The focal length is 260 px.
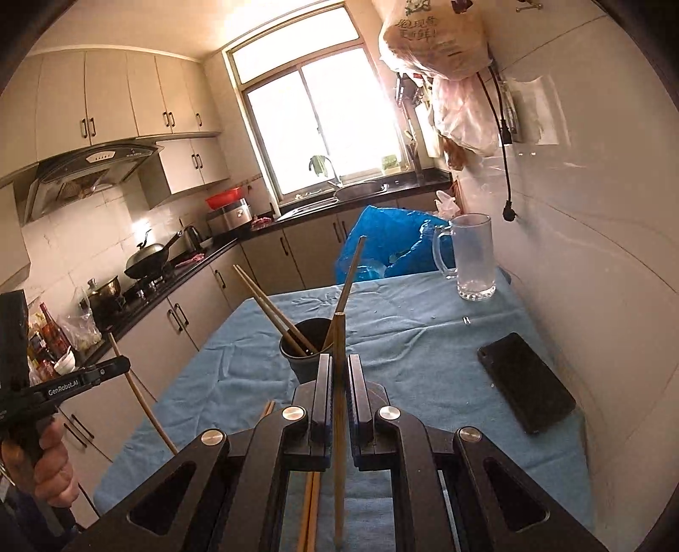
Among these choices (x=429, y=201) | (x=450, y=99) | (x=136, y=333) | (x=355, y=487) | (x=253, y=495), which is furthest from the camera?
(x=429, y=201)

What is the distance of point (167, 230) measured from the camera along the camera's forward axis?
168.4cm

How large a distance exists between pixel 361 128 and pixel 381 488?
2.155m

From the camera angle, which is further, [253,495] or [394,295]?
[394,295]

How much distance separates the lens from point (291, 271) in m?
1.772

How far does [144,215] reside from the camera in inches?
57.99

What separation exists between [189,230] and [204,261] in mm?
620

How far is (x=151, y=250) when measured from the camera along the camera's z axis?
1.189m

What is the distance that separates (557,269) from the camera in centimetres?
38.2

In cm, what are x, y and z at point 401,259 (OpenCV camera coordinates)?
(17.4, -9.1, 66.4)

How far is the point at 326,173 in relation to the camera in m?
1.755

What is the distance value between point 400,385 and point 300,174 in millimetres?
2109

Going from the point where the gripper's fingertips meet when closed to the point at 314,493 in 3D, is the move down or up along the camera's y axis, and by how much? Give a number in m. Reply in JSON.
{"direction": "down", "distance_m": 0.183}

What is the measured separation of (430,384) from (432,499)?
12.19 inches

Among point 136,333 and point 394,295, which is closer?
point 394,295

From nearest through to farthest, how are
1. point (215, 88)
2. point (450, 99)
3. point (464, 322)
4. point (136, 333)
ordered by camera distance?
point (464, 322) → point (450, 99) → point (136, 333) → point (215, 88)

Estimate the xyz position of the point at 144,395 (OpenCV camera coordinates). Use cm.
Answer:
(-84.2, 44.8, 86.1)

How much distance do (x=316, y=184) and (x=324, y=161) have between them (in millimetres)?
376

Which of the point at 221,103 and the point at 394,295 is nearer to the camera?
the point at 394,295

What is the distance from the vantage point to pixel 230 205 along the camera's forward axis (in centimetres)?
159.8

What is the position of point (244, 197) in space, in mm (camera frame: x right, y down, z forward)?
(-801, -859, 2108)

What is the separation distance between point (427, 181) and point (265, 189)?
1.344 meters

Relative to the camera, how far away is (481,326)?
15.01 inches

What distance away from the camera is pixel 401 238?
33.40 inches

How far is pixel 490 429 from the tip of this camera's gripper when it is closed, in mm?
237

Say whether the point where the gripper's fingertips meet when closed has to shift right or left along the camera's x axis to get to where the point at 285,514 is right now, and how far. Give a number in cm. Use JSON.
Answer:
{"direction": "left", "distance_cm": 5.6}

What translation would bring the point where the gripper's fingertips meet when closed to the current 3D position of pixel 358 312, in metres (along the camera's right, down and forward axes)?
(0.048, 0.002, 0.406)
